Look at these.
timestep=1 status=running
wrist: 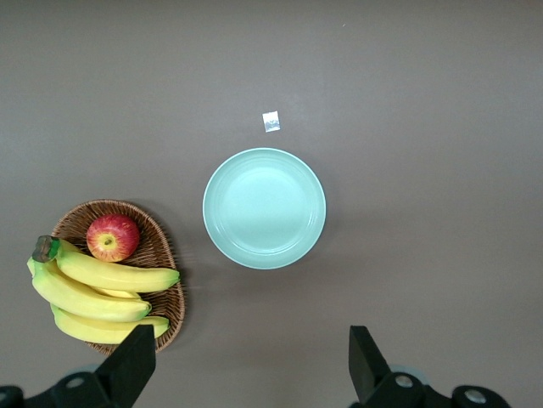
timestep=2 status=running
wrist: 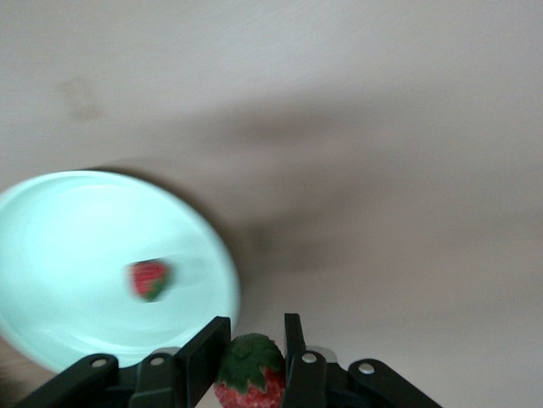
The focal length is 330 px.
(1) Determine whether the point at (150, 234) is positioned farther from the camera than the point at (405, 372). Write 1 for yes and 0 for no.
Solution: 0
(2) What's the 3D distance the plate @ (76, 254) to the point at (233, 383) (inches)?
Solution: 8
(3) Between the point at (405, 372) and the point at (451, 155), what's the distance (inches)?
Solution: 9
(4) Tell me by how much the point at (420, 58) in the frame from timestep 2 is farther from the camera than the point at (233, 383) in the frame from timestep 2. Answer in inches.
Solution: 4
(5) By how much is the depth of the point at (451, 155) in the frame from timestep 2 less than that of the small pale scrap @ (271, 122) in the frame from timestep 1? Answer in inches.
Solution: 11
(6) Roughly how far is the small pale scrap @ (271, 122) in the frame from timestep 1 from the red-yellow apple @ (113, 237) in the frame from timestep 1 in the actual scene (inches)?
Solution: 12
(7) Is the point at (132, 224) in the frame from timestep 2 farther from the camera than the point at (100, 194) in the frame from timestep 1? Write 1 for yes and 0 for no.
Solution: 0
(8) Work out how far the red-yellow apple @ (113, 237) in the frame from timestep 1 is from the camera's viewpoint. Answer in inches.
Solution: 20
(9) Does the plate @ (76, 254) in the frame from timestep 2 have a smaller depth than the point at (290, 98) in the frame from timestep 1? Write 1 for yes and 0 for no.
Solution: 1
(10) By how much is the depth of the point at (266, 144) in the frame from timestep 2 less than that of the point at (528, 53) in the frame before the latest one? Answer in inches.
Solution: 10
